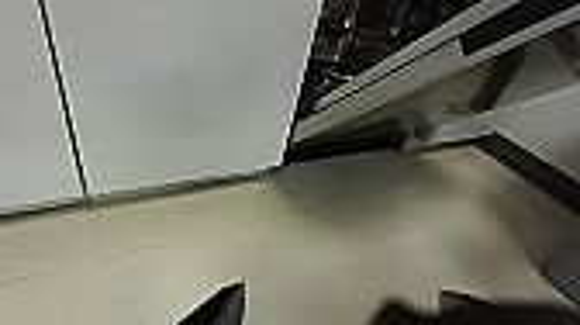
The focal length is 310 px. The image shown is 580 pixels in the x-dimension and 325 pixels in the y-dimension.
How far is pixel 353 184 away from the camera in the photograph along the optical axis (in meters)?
1.10

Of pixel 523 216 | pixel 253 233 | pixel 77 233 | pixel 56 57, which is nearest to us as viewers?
pixel 56 57

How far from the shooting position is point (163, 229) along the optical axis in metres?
0.78

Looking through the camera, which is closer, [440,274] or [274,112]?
[274,112]

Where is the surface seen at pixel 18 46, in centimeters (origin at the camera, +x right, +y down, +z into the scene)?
(-34.1, -14.5, 39.3)

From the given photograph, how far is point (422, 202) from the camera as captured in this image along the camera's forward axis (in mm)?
1106

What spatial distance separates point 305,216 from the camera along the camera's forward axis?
925 mm

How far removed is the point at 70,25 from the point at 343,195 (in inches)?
33.01

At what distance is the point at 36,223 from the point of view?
0.60m

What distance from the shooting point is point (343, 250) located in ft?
2.78

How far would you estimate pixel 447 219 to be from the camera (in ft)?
3.45

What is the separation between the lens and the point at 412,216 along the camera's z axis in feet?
3.39

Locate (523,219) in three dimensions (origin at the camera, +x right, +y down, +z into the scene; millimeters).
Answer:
(852, 209, 1147)

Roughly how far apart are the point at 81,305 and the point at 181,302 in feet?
0.60

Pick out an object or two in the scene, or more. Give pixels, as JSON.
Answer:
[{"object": "racks", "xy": [371, 22]}, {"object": "white cupboard doors", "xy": [177, 84]}]

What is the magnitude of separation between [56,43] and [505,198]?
1.45 m

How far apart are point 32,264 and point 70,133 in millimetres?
353

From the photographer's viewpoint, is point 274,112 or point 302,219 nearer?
point 274,112
